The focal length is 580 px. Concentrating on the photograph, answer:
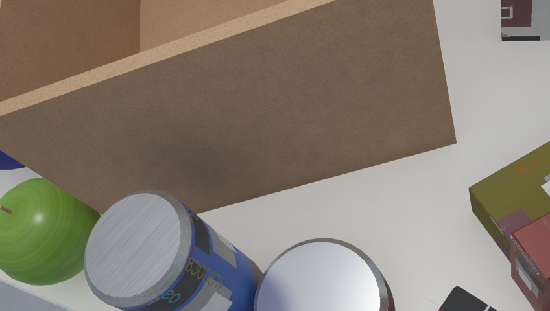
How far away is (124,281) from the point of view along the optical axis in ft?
0.985

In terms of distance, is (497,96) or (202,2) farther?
(202,2)

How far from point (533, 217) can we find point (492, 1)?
197mm

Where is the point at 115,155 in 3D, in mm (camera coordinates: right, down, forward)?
(-101, 0, 367)

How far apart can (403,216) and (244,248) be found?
11.6 cm

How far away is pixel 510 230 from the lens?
1.075ft

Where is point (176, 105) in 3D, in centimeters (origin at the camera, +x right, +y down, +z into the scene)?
(-5.6, -2.9, 33.0)

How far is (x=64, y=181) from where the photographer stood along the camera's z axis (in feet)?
1.268

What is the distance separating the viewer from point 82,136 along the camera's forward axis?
13.59 inches

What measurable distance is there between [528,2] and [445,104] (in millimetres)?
98

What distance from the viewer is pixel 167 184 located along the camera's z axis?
1.336 feet

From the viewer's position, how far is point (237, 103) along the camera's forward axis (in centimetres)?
33.6

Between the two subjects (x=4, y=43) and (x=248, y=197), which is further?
(x=248, y=197)

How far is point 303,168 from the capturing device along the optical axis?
0.409 m

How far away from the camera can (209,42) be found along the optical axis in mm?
290

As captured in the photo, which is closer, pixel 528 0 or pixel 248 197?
pixel 528 0

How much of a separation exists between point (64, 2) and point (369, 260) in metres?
0.299

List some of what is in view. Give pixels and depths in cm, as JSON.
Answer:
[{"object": "can", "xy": [165, 259], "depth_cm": 29.8}]
